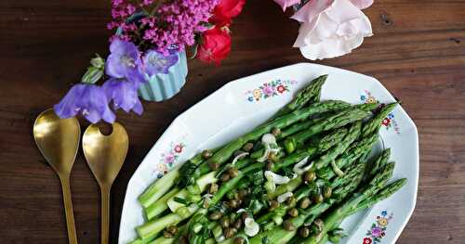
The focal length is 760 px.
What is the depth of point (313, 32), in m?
0.803
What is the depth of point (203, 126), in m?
0.811
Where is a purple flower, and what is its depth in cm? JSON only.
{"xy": [86, 104], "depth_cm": 67.7}
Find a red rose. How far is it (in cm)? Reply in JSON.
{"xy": [214, 45], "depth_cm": 74.7}
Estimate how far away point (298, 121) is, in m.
0.823
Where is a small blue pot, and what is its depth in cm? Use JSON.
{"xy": [163, 80], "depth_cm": 77.4}
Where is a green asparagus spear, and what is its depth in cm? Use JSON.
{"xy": [267, 128], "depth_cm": 80.7}
